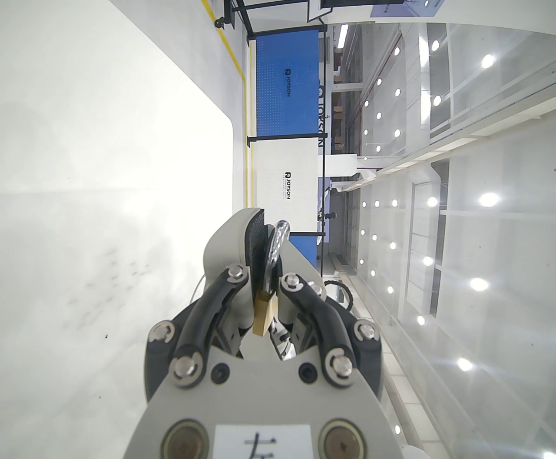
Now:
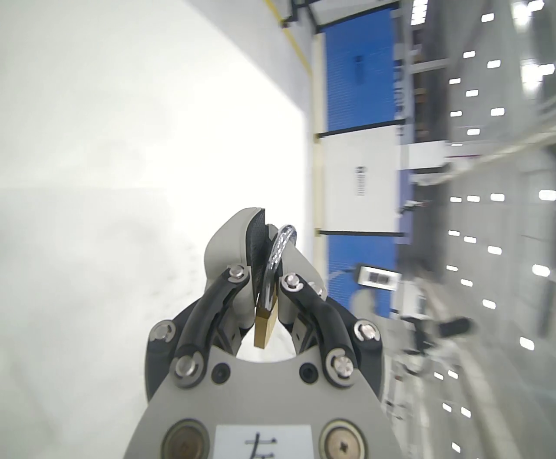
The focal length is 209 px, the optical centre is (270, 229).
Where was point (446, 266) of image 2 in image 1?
[359, 260]
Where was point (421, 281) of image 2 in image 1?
[338, 273]
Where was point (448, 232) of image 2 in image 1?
[358, 231]
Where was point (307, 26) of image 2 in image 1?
[240, 30]
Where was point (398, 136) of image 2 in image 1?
[320, 147]
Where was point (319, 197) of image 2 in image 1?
[250, 199]
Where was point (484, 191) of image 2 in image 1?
[385, 197]
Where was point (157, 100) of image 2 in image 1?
[75, 101]
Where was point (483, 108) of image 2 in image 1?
[386, 129]
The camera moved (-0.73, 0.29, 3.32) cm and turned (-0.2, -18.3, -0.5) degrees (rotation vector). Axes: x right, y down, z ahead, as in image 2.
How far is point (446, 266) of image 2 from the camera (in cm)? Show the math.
Same point in image 1: (359, 260)
Lens distortion: too large to triangulate
Depth by eye ≈ 521.6 cm
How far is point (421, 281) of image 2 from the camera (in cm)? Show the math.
Same point in image 1: (338, 273)
Lens distortion: small
Corrected for the turn = (338, 273) rotated by (0.2, 18.3, 0.5) degrees = (423, 281)
Shift in x = 423 - 421 = 2 px, too small to triangulate
Depth by eye ≈ 556.6 cm
